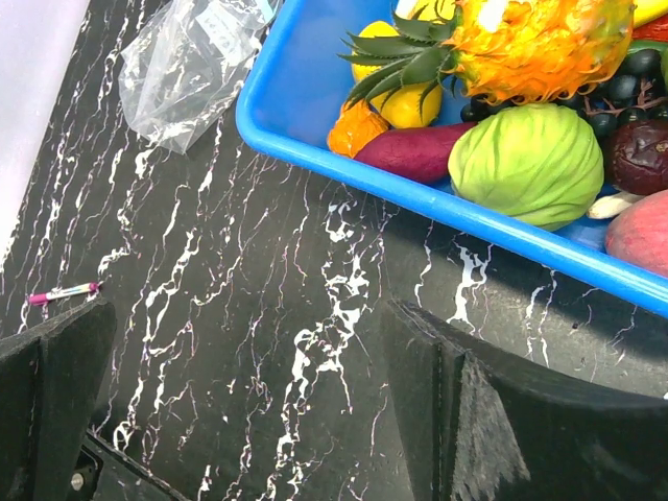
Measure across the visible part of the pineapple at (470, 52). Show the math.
Physical size ≈ 17.7 cm
Endpoints: (353, 52), (626, 52)
Size in the image = 626 - 353 = 273 px
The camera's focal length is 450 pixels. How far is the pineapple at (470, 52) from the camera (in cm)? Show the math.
Depth = focal length · physical size / size in the image = 450 · 17.7 / 273 = 29.2 cm
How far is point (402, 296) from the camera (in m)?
0.411
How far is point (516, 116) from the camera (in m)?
0.300
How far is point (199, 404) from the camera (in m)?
0.498
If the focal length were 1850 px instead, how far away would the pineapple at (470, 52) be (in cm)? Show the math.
Depth = focal length · physical size / size in the image = 1850 · 17.7 / 273 = 119.9 cm
